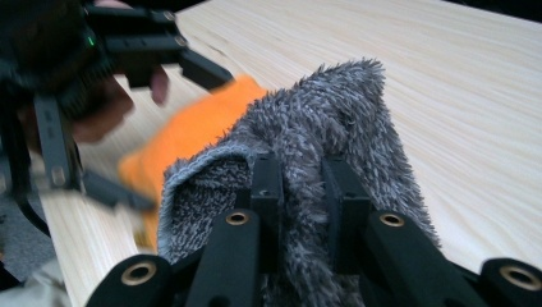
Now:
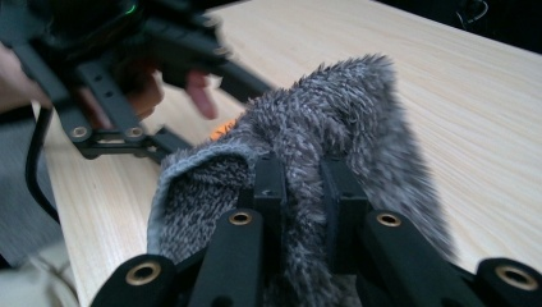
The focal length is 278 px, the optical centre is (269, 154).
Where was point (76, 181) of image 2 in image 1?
[66, 198]
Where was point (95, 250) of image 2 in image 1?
[88, 267]
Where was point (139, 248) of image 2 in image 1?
hidden
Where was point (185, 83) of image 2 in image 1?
moved
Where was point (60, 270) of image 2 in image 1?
[63, 283]
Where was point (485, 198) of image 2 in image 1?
[481, 182]
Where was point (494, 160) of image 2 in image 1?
[489, 140]
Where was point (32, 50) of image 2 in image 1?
out of view
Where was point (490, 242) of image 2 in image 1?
[487, 227]
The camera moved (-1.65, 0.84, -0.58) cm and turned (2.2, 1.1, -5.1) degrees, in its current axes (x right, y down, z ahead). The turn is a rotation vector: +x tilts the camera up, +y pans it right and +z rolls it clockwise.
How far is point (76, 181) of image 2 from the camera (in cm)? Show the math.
Match in image 1: (66, 198)
Lens distortion: small
With the camera's turn undone = (66, 198) rotated by (-2.2, -1.1, 5.1) degrees = (53, 191)
Disparity in x = 53 - 76 = -23 px
Pixels from centre = 53 - 269 = -216 px
Depth = (focal length * move right - pixels from centre * move ahead) / disparity = (278 * (-1.65) - (-216) * (-0.58)) / (-23) = (-458.7 - 125.28) / (-23) = -583.98 / (-23) = 25.4 cm
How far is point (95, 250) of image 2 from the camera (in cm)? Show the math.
Match in image 1: (88, 267)
Lens distortion: small
With the camera's turn undone = (88, 267) rotated by (-2.2, -1.1, 5.1) degrees = (67, 264)
Disparity in x = 67 - 95 = -28 px
Pixels from centre = 67 - 269 = -202 px
Depth = (focal length * move right - pixels from centre * move ahead) / disparity = (278 * (-1.65) - (-202) * (-0.58)) / (-28) = (-458.7 - 117.16) / (-28) = -575.86 / (-28) = 20.6 cm
